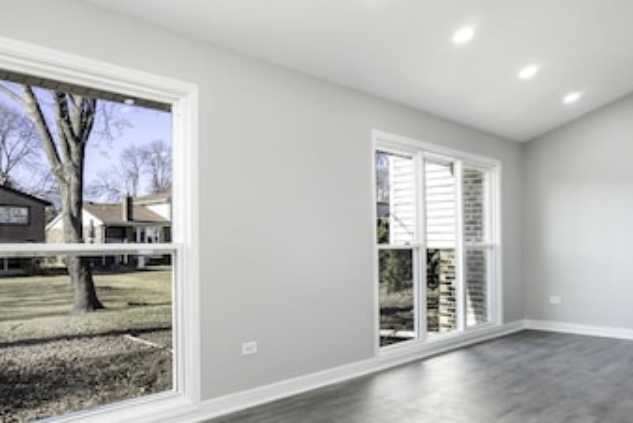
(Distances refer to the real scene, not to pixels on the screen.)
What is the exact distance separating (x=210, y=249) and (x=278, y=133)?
3.76 feet

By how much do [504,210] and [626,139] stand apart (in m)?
1.68

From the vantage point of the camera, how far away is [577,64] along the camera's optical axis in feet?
17.8

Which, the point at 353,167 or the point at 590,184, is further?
the point at 590,184

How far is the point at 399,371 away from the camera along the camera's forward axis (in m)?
4.83

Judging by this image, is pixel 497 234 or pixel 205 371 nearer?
pixel 205 371

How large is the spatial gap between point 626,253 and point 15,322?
22.2 feet

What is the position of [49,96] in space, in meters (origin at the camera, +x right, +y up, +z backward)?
(-1.57, 0.67, -2.97)

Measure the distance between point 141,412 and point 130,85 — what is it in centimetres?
210

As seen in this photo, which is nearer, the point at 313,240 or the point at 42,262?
the point at 42,262

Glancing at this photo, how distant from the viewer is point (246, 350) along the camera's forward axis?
147 inches

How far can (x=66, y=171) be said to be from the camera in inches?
117

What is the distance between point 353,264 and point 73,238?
8.30ft

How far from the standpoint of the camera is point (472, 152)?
658cm

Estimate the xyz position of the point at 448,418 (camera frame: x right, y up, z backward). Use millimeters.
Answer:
(916, -1453, -3473)

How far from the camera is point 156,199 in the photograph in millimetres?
3448

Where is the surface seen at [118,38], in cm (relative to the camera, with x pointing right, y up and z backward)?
(-124, 107, -320)

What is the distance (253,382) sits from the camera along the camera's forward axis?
3.76 metres

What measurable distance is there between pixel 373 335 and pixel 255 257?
1659 mm

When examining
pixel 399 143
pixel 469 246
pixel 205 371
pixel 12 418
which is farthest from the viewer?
pixel 469 246

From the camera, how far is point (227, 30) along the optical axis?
142 inches

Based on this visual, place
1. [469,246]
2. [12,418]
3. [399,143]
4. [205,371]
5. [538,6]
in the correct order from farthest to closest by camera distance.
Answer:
[469,246] → [399,143] → [538,6] → [205,371] → [12,418]

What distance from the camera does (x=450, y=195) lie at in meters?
6.43
